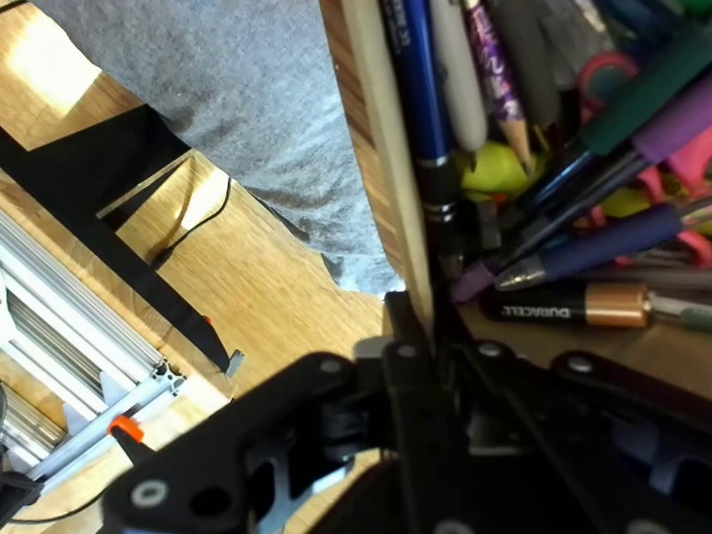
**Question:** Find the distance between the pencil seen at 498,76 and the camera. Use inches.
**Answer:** 6.6 inches.

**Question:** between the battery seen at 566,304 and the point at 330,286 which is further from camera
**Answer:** The point at 330,286.

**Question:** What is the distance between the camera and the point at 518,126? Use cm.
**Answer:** 17.4 centimeters.

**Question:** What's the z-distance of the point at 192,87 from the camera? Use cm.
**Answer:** 71.6 centimeters.

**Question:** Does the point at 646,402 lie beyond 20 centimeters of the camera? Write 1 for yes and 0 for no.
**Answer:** 0

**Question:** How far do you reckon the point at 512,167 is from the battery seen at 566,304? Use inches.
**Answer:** 2.0 inches.

